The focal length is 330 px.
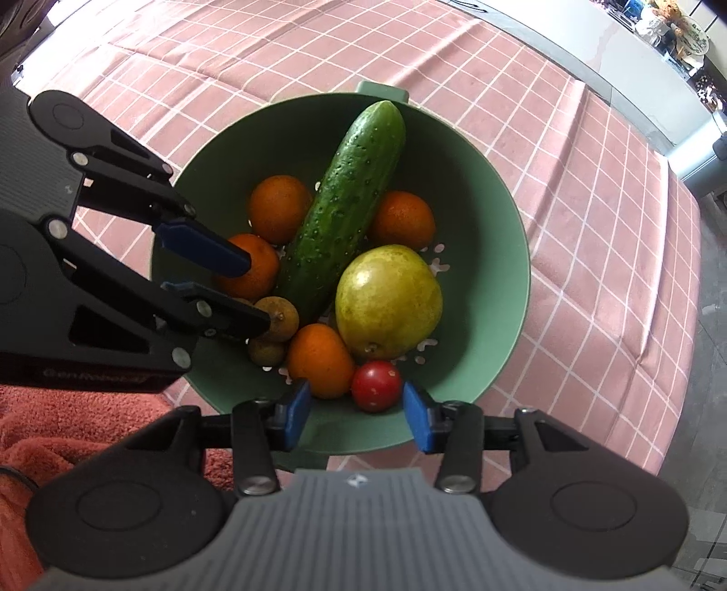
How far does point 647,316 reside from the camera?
0.836 ft

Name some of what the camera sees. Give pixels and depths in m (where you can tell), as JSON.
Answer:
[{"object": "red tomato", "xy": [375, 384], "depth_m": 0.176}, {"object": "yellow-green pear", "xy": [388, 302], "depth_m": 0.172}, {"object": "green colander bowl", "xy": [500, 228], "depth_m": 0.182}, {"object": "cucumber", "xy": [351, 200], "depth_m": 0.184}, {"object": "tablecloth", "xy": [591, 228], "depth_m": 0.270}, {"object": "orange-red towel", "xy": [67, 431]}]

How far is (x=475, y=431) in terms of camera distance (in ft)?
0.269

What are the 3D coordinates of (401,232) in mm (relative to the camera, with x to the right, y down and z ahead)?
(27, -46, 207)

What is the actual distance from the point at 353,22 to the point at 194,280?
0.377 meters

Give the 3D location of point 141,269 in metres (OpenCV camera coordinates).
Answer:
(-0.171, -0.029, 0.230)

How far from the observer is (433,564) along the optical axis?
3.5cm

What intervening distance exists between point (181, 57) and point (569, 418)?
21.70 inches

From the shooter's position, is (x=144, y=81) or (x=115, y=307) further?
(x=144, y=81)

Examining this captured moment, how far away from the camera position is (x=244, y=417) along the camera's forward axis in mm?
90

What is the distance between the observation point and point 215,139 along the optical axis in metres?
0.167

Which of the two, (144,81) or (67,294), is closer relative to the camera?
(67,294)

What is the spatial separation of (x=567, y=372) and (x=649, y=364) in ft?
0.401

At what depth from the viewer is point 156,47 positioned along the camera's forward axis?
11.52 inches

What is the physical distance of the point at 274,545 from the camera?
39 millimetres

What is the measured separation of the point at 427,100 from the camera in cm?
28.7

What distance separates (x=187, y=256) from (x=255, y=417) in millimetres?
97
